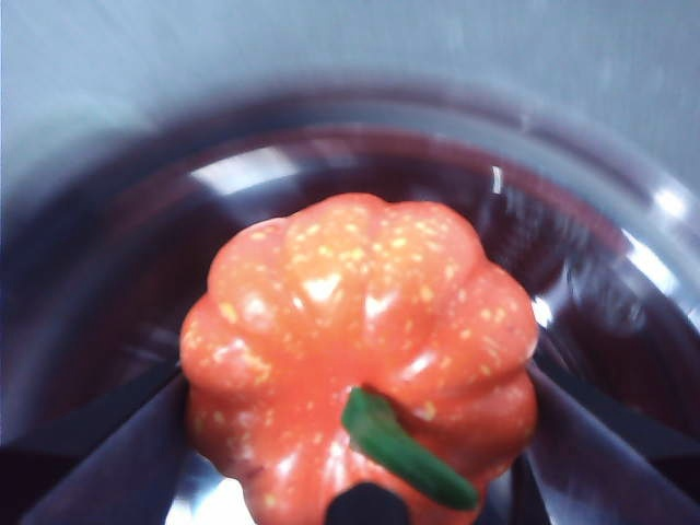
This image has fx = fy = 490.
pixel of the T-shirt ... T-shirt not found.
pumpkin (x, y) ... (361, 362)
